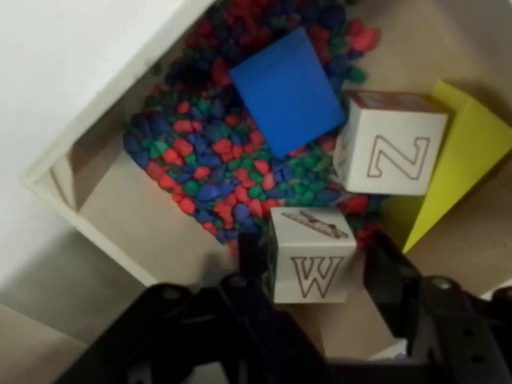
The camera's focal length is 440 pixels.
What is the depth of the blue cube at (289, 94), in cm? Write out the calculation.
Real size ≈ 3.6 cm
Endpoints: (264, 49), (314, 138)
Size in the image = √((314 - 264)² + (138 - 49)²) = 102 px
Depth = focal length · real size / size in the image = 440 · 3.6 / 102 = 15.5 cm
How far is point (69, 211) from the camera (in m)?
0.132
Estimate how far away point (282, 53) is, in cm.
14.7
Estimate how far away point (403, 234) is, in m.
0.174
